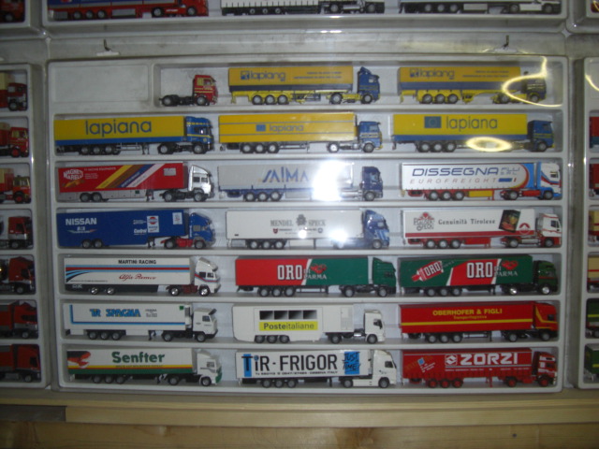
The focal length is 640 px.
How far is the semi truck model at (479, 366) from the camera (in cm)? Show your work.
Endpoints: (402, 368), (557, 367)
Actual size ≈ 18.7 cm
Apparent size = √((557 - 402)² + (368 - 367)²) = 155 px
Distance = focal length × actual size / apparent size = 640 × 18.7 / 155 = 77.2 cm
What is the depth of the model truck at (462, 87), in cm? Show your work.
Endpoints: (397, 85), (546, 83)
Actual size ≈ 17.5 cm
Apparent size = √((546 - 397)² + (85 - 83)²) = 149 px
Distance = focal length × actual size / apparent size = 640 × 17.5 / 149 = 75.2 cm
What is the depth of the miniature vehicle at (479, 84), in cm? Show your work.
Endpoints: (397, 85), (546, 83)
Actual size ≈ 17.5 cm
Apparent size = √((546 - 397)² + (85 - 83)²) = 149 px
Distance = focal length × actual size / apparent size = 640 × 17.5 / 149 = 75.2 cm
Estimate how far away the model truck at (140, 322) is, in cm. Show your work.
Endpoints: (63, 320), (217, 324)
Actual size ≈ 18.8 cm
Apparent size = √((217 - 63)² + (324 - 320)²) = 154 px
Distance = focal length × actual size / apparent size = 640 × 18.8 / 154 = 78.1 cm
